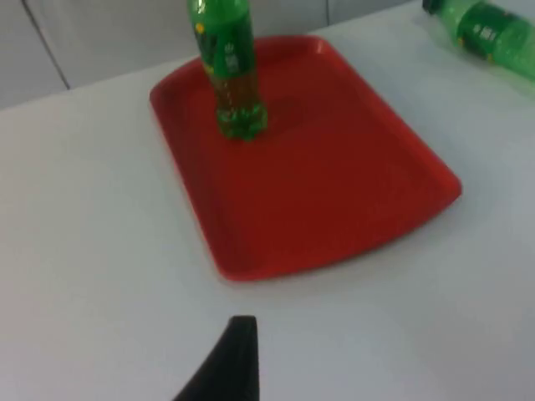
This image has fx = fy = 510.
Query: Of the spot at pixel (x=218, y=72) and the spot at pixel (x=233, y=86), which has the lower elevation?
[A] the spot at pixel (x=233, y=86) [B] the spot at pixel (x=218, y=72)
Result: A
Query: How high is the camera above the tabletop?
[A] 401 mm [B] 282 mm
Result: A
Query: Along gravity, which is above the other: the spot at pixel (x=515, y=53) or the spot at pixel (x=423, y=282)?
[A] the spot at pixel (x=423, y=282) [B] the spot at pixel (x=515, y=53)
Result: B
